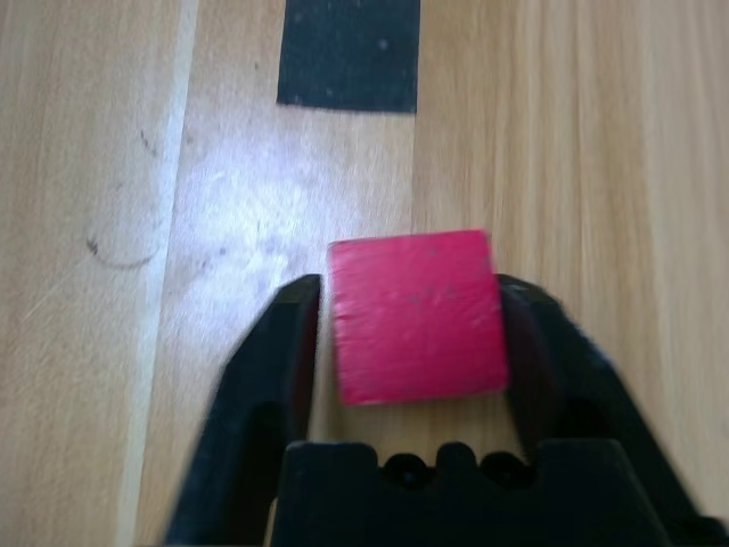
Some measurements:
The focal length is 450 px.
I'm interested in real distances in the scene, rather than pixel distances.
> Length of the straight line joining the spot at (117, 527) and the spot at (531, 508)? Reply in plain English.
The estimated distance from the spot at (531, 508) to the spot at (117, 527) is 4.9 inches.
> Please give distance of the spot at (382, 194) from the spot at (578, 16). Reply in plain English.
In the real scene, the spot at (382, 194) and the spot at (578, 16) are separated by 4.0 inches, point to point.
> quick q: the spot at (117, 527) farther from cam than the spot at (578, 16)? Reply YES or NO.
NO
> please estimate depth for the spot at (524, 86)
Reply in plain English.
The spot at (524, 86) appears at a camera distance of 6.2 inches.
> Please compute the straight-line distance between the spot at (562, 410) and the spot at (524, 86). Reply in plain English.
The straight-line distance between the spot at (562, 410) and the spot at (524, 86) is 4.7 inches.
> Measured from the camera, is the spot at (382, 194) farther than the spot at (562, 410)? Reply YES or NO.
YES
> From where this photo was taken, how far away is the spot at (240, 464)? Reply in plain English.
Relative to the camera, the spot at (240, 464) sits at a depth of 2.8 inches.
